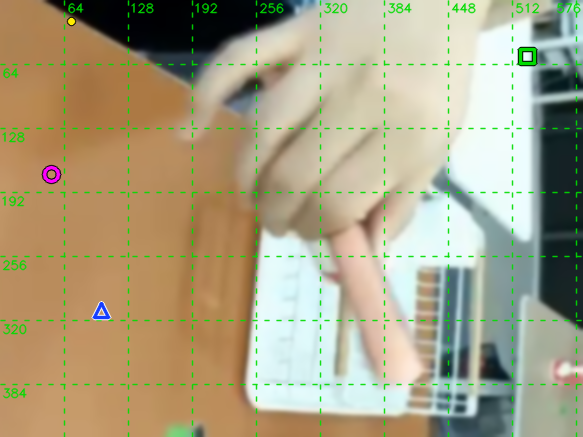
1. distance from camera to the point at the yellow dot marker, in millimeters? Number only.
592
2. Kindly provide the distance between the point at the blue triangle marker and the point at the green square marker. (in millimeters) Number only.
1533
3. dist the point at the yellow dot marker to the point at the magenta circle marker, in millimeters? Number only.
144
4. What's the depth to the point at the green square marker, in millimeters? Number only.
1779
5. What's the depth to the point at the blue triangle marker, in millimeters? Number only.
604
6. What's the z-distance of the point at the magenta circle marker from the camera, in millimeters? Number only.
569
